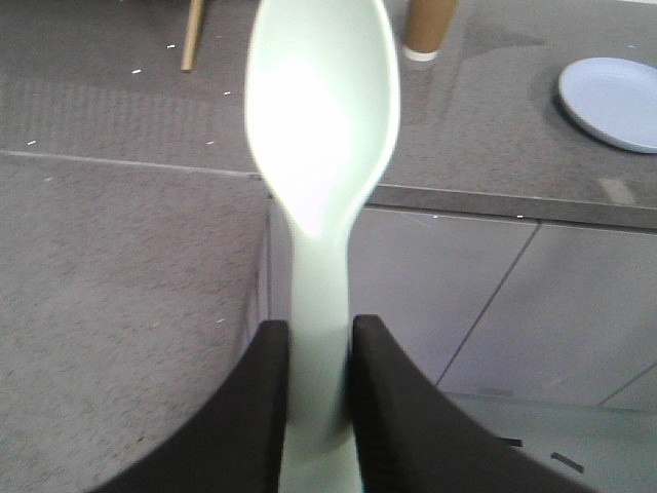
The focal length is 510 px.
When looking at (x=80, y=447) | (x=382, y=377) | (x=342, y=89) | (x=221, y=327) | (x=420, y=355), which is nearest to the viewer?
(x=382, y=377)

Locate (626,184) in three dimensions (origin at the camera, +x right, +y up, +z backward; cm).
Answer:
(43.4, 5.8, -71.3)

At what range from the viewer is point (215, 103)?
77.4cm

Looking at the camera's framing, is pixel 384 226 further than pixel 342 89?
Yes

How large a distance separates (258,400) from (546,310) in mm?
954

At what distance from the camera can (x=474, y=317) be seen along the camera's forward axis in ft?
3.16

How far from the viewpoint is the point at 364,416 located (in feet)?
0.32

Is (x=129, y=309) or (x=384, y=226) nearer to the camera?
(x=129, y=309)

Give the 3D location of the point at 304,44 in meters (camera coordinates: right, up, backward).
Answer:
(-0.004, 0.052, -0.147)

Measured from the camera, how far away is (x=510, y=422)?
1.34m

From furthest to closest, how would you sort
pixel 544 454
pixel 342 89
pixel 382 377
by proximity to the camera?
pixel 544 454 > pixel 342 89 > pixel 382 377

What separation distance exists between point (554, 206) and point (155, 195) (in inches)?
21.12

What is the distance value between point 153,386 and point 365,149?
43.7cm

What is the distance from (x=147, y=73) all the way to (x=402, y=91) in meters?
0.41

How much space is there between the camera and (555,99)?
824 mm

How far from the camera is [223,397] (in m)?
0.08

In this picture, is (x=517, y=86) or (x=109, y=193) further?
(x=517, y=86)

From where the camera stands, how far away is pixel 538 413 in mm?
1362

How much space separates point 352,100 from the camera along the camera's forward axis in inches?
5.68

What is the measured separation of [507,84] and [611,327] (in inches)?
19.55

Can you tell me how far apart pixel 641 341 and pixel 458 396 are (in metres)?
0.51

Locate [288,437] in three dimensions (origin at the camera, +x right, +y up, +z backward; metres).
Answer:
(-0.007, -0.052, -0.125)

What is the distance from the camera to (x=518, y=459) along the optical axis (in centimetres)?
6.6
